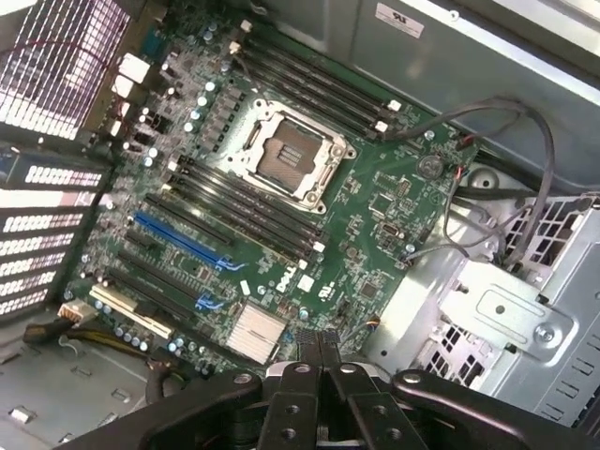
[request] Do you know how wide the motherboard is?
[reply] 281 millimeters
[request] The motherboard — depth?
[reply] 339 millimeters
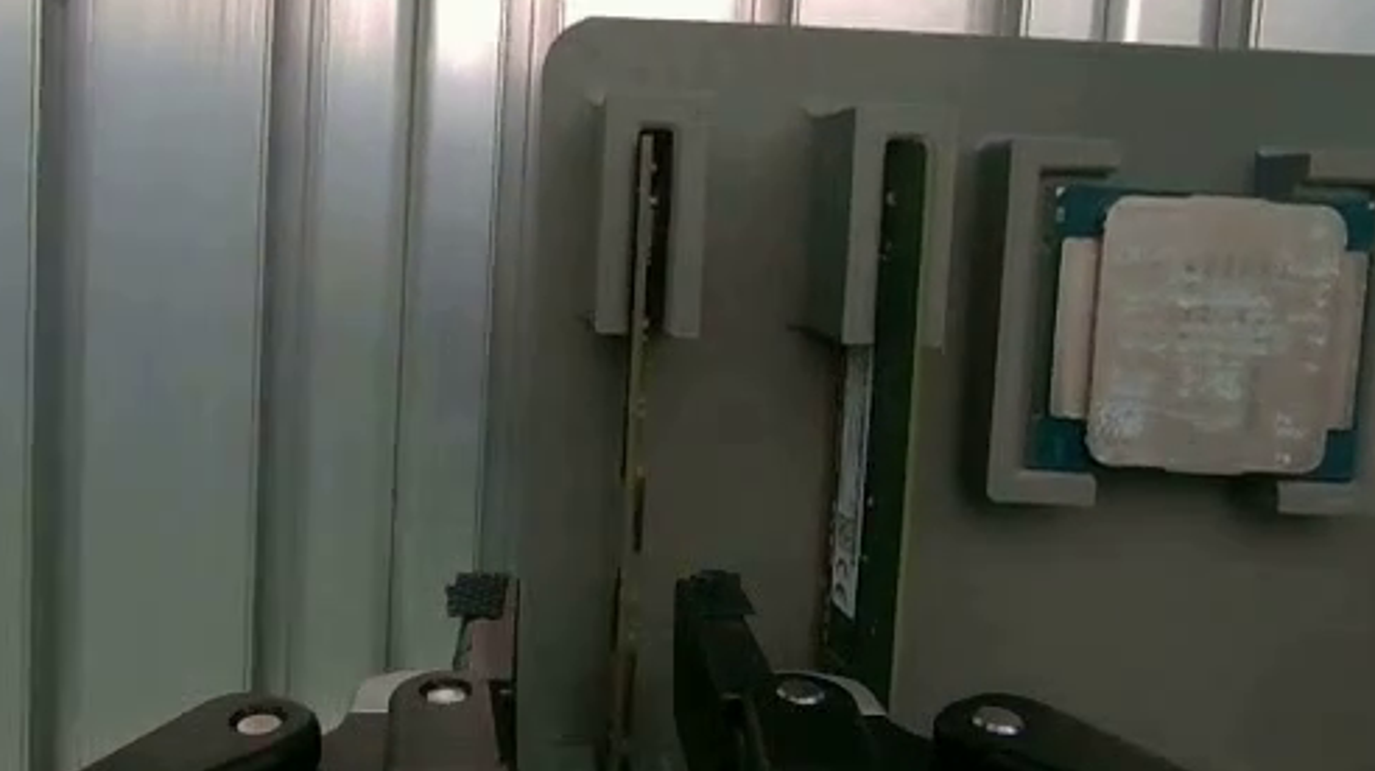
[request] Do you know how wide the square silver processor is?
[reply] 40 millimeters
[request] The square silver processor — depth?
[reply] 170 millimeters
